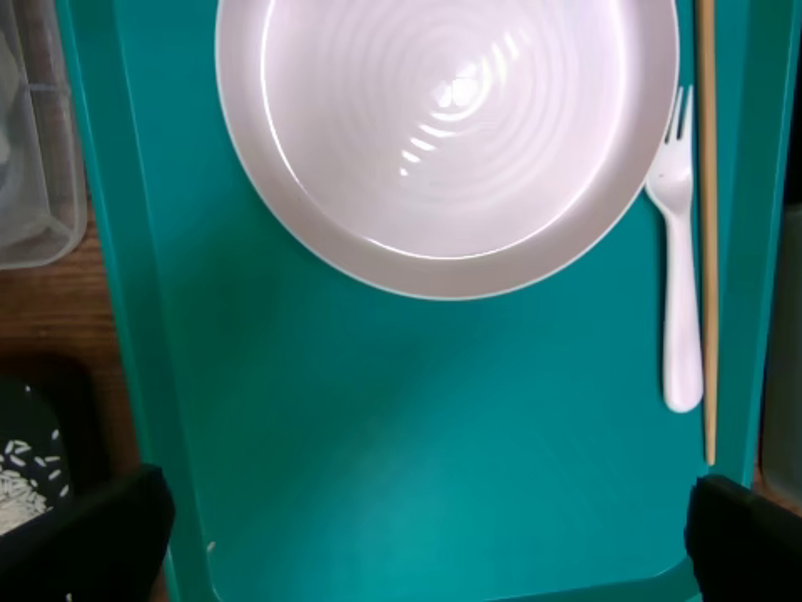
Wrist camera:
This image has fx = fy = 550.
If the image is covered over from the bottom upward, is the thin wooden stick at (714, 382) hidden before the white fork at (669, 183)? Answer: yes
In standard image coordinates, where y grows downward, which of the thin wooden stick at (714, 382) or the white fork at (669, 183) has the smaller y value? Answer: the white fork
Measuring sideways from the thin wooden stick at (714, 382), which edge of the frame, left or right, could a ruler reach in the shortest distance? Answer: right
